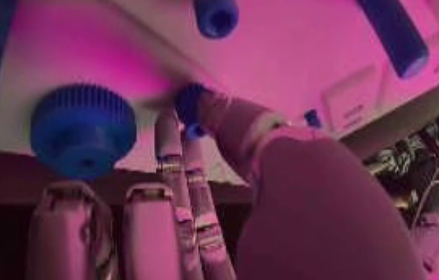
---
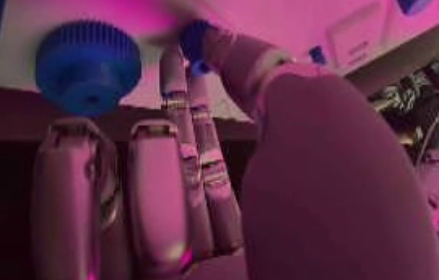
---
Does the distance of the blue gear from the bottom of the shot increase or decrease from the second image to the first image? decrease
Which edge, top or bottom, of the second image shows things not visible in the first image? bottom
